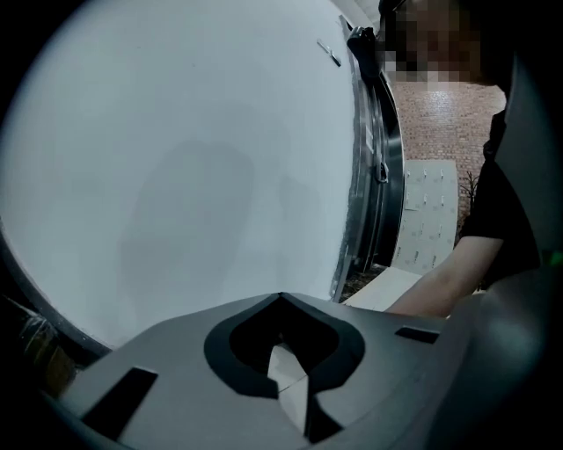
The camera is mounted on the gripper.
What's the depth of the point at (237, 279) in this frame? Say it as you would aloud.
twenty-seven centimetres
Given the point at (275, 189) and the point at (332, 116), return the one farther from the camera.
the point at (332, 116)
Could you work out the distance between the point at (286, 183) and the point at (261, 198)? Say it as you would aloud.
eight centimetres
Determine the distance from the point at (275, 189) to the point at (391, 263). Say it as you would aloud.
two hundred ten centimetres
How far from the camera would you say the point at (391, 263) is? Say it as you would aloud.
one hundred fifty-three centimetres
